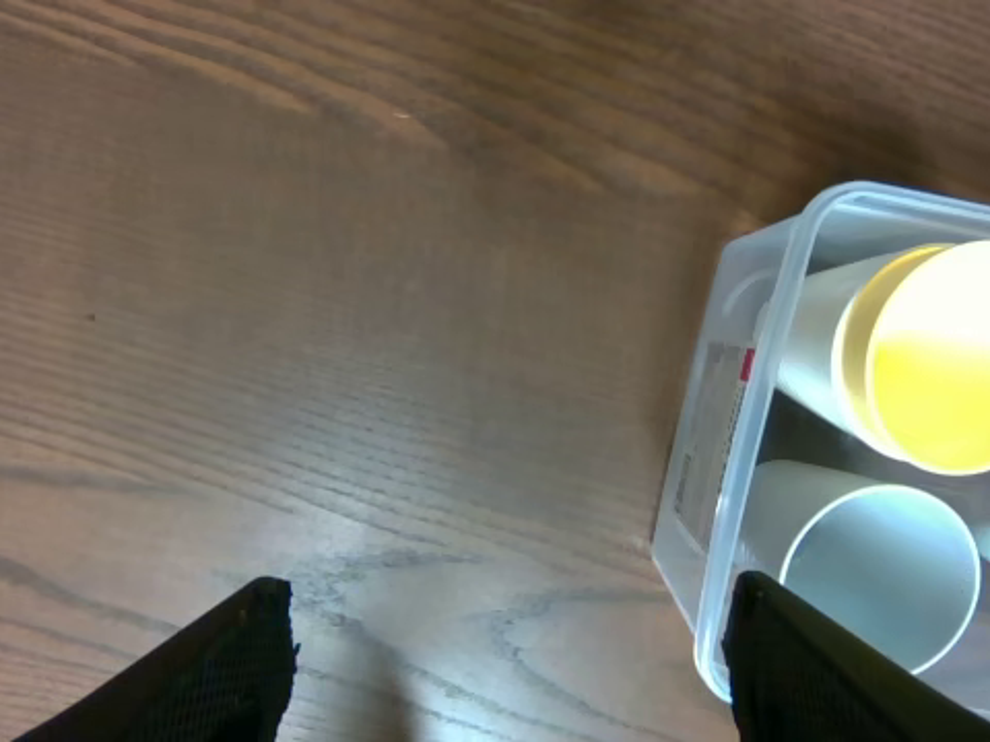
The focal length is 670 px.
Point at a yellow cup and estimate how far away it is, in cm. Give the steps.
Location: (960, 347)
Edges: (962, 244), (962, 473)
Apparent size = 473 − 244 = 229 px
True size ≈ 7.7 cm
Depth = focal length × true size / apparent size = 670 × 7.7 / 229 = 22.5 cm
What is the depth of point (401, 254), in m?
0.307
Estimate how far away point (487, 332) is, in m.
0.314
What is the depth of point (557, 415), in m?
0.321
